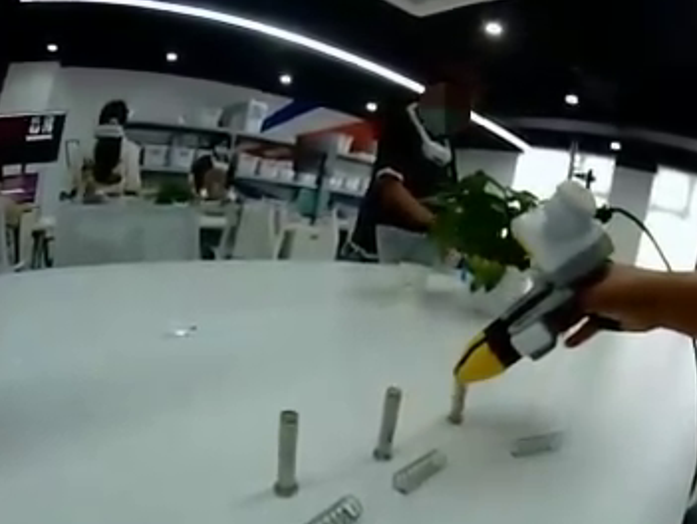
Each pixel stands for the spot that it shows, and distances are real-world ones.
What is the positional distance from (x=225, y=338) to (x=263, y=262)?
72.1cm

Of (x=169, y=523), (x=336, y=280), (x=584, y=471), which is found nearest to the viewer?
(x=169, y=523)

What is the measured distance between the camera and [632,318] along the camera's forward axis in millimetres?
295

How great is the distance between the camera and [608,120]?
3.97 meters

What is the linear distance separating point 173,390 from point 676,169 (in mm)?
5327

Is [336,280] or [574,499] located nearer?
[574,499]

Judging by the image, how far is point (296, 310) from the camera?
2.438 ft

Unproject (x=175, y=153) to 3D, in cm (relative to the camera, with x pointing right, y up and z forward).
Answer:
(-209.0, 136.6, 464.9)

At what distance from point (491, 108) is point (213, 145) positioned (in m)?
3.36

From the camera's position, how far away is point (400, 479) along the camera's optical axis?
26.5cm

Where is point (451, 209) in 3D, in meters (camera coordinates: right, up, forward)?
(0.222, 0.120, 0.909)

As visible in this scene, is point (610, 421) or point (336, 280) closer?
point (610, 421)

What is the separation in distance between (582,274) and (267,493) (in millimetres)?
293

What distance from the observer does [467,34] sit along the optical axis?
3519mm

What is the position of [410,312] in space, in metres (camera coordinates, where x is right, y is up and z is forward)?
(0.124, -0.102, 0.839)

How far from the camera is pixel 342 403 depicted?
0.39 meters

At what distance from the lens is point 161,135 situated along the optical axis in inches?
177.88

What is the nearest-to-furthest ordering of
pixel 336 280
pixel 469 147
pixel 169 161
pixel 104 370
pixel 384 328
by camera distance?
pixel 104 370
pixel 384 328
pixel 336 280
pixel 169 161
pixel 469 147

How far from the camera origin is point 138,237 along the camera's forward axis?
1.15 meters

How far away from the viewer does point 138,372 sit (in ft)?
1.32

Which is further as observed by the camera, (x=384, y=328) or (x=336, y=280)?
(x=336, y=280)

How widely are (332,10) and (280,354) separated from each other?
3.98 m

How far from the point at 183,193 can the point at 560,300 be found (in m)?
3.61
